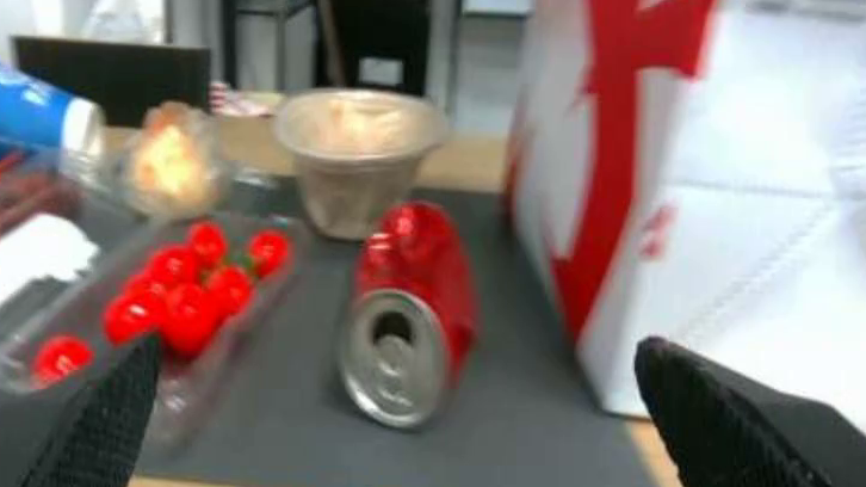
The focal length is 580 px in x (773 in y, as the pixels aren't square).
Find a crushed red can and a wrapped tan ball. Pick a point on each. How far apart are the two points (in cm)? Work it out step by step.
Crushed red can: pixel (408, 310), depth ≈ 27.5 cm
Wrapped tan ball: pixel (169, 162), depth ≈ 47.9 cm
Difference across the image ≈ 20.0 cm
Depth difference = 47.9 − 27.5 = 20.4 cm
Straight-line distance = √(difference across the image² + depth difference²) = √(20.0² + 20.4²) = 28.6 cm
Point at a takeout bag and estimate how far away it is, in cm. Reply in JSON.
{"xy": [740, 133], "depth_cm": 25.8}
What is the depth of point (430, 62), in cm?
269.8
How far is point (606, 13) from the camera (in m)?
0.31
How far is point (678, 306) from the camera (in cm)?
28.3
